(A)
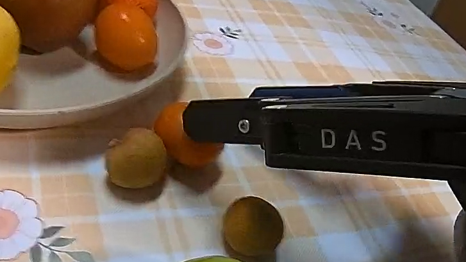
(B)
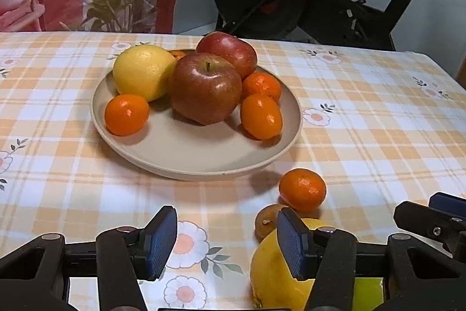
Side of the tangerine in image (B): left.
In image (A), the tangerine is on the left.
